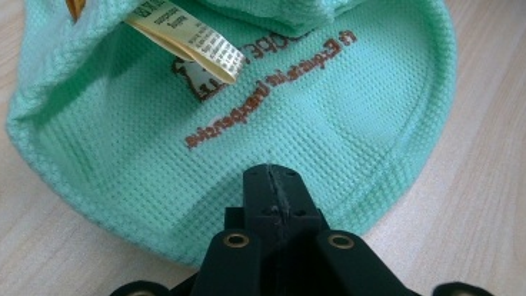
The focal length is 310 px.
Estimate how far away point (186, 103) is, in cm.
10.5
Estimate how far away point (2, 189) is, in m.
0.103
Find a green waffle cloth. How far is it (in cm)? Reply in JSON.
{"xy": [142, 137], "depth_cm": 9.6}
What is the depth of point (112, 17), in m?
0.072
